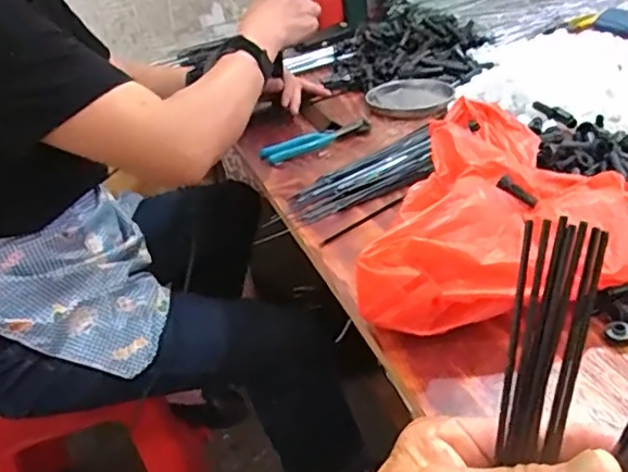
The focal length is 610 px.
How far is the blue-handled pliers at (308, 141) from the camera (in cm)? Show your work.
Opposite edges: (261, 159), (369, 122)
Actual span across the view ≈ 15.5 cm
Apparent span = √((369 - 261)² + (159 - 122)²) = 114 px
Distance from the camera = focal length · actual span / apparent span = 610 · 15.5 / 114 = 82.9 cm
